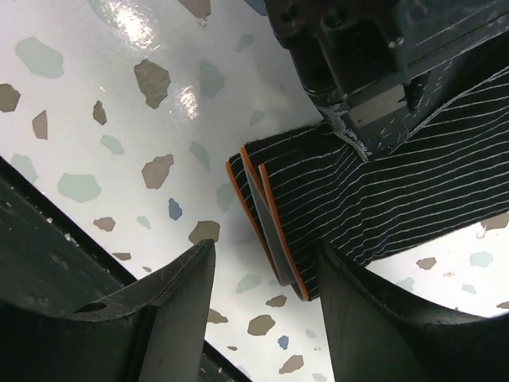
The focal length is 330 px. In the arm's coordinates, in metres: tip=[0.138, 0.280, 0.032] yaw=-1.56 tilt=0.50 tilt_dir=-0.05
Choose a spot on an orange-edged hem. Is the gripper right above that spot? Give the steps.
Orange-edged hem: pixel (262, 170)
Spot straight below the gripper: (263, 246)
Gap right in the image ≈ -0.001 m
Gap up in the image ≈ 0.037 m
Image right, in the arm's axes = (cos(yaw), sin(yaw)) = (cos(-1.56), sin(-1.56)) = (0.011, -1.000)
Image up, in the arm's axes = (-sin(yaw), cos(yaw)) = (1.000, 0.011)
Move = gap right * image right + gap up * image up = -0.001 * (0.011, -1.000) + 0.037 * (1.000, 0.011) = (0.037, 0.001) m
Target = tip + move = (0.138, 0.280) + (0.037, 0.001) = (0.175, 0.281) m
Distance to move = sqrt(0.037^2 + 0.001^2) = 0.037 m
Lined up (within 0.02 m)? 0.037 >= 0.02, so no
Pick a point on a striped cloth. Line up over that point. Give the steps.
Striped cloth: pixel (459, 172)
Spot straight below the gripper: (263, 246)
Gap right in the image ≈ 0.093 m
Gap up in the image ≈ 0.029 m
Image right, in the arm's axes = (cos(yaw), sin(yaw)) = (cos(-1.56), sin(-1.56)) = (0.011, -1.000)
Image up, in the arm's axes = (-sin(yaw), cos(yaw)) = (1.000, 0.011)
Move = gap right * image right + gap up * image up = 0.093 * (0.011, -1.000) + 0.029 * (1.000, 0.011) = (0.030, -0.093) m
Target = tip + move = (0.138, 0.280) + (0.030, -0.093) = (0.168, 0.187) m
Distance to move = sqrt(0.030^2 + (-0.093)^2) = 0.098 m
Already lined up (within 0.02 m)? 0.098 >= 0.02, so no
